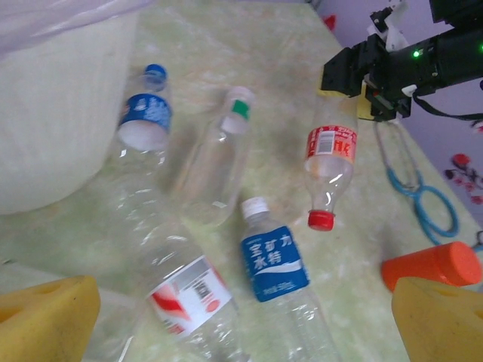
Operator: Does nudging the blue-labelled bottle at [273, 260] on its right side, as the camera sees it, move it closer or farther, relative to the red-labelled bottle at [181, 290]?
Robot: closer
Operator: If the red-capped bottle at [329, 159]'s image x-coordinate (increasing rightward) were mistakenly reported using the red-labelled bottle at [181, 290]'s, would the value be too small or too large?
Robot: too small
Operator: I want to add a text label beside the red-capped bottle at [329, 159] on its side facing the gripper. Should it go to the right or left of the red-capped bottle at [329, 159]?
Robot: left
